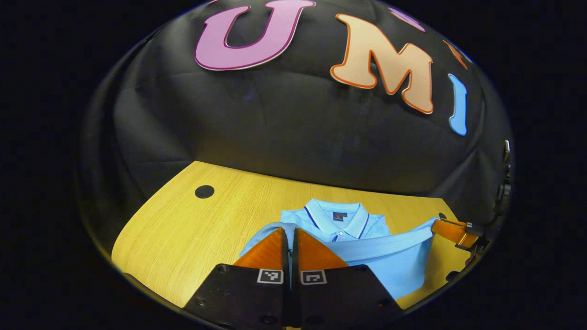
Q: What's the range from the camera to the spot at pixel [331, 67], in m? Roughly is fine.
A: 0.25 m
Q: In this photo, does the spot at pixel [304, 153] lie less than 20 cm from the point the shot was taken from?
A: no
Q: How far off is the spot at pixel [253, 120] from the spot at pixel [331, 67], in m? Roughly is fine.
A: 0.23 m
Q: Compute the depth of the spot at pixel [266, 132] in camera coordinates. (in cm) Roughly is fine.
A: 35 cm
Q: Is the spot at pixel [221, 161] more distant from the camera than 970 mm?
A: no
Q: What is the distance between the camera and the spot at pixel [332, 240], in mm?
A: 265 mm
